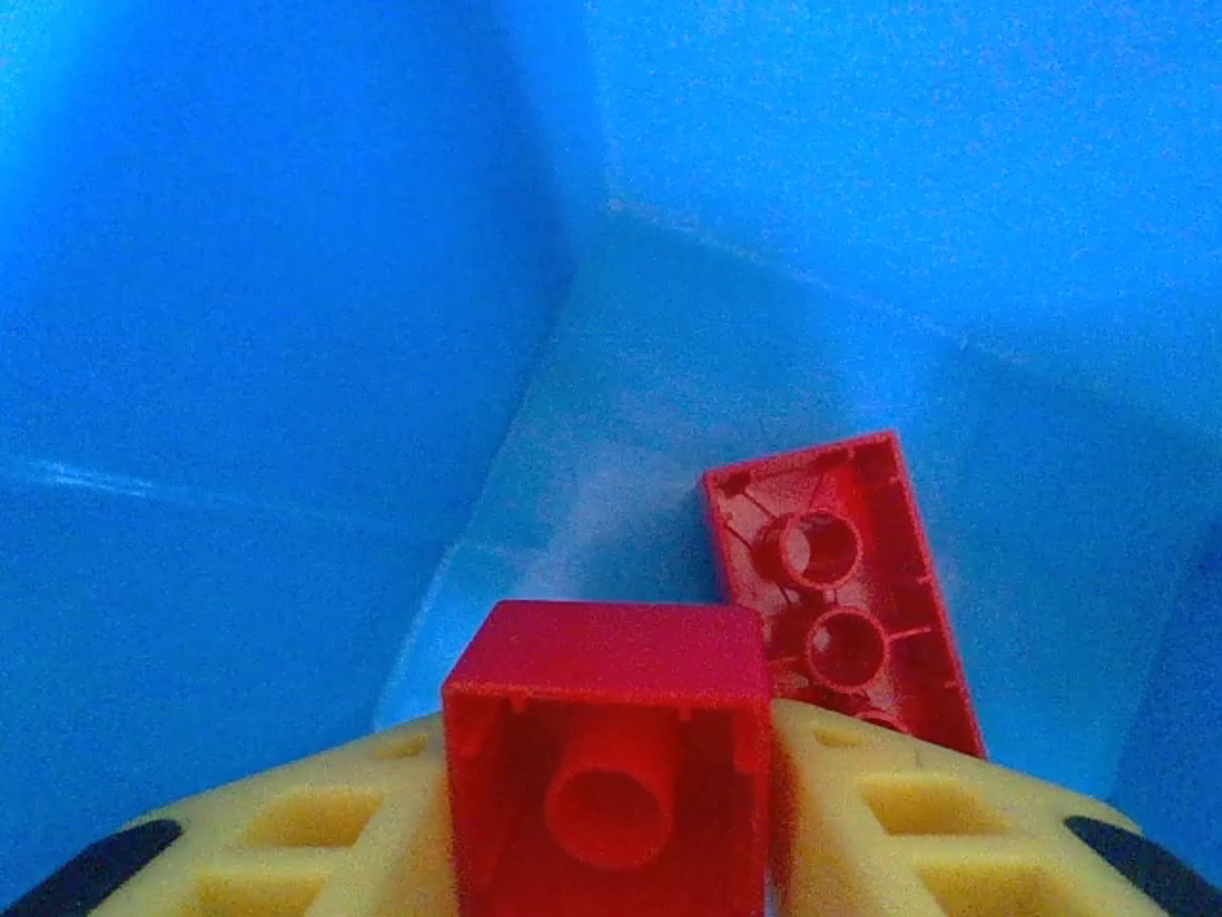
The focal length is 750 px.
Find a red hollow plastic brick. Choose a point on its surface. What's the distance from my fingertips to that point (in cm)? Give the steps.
Where the fingertips would meet: pixel (622, 741), depth: about 9.3 cm
Red hollow plastic brick: pixel (608, 725), depth: about 7.6 cm
Ahead = object depth - fingertip depth = 7.6 - 9.3 = -1.7 cm
Right of the fingertips: about -0.2 cm
Down from the fingertips: about -0.8 cm
Total distance = sqrt(ahead^2 + right^2 + down^2) = sqrt((-1.7)^2 + (-0.2)^2 + (-0.8)^2) = 1.9 cm
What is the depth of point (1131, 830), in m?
0.061
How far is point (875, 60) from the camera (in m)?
0.087
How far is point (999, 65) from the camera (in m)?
0.082
